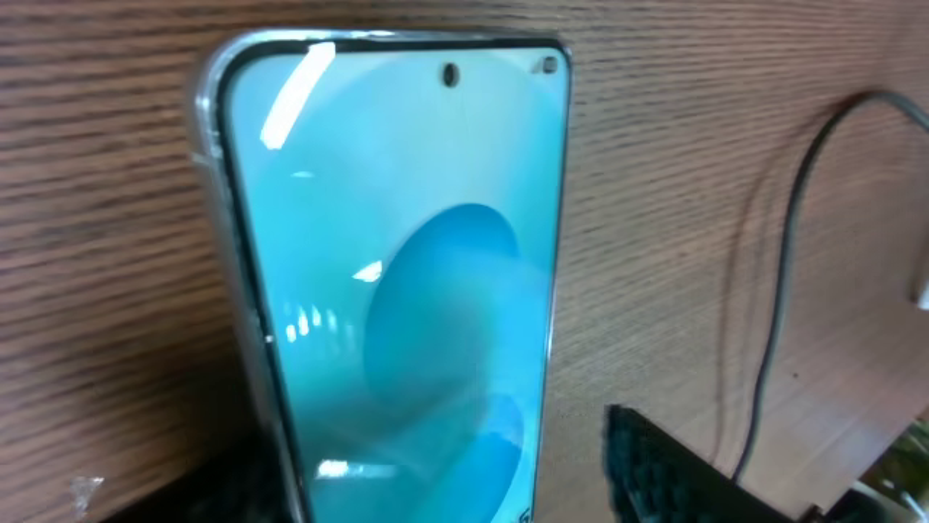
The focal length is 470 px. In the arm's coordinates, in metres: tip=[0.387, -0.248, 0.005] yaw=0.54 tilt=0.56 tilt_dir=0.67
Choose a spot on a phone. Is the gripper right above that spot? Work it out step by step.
Phone: at (382, 135)
Where the gripper would land: (451, 419)
Error right in the picture: about -0.013 m
Error up in the picture: about 0.059 m
Picture right, in the arm's axes = (cos(yaw), sin(yaw)) = (cos(0.54), sin(0.54)) = (0.858, 0.514)
Picture up, in the arm's axes = (-sin(yaw), cos(yaw)) = (-0.514, 0.858)
Move = error right * picture right + error up * picture up = -0.013 * (0.858, 0.514) + 0.059 * (-0.514, 0.858) = (-0.041, 0.044) m
Goal = tip + move = (0.387, -0.248) + (-0.041, 0.044) = (0.346, -0.204) m
Length of the move = sqrt((-0.041)^2 + 0.044^2) = 0.060 m
Lined up (within 0.02 m)? 0.060 >= 0.02, so no
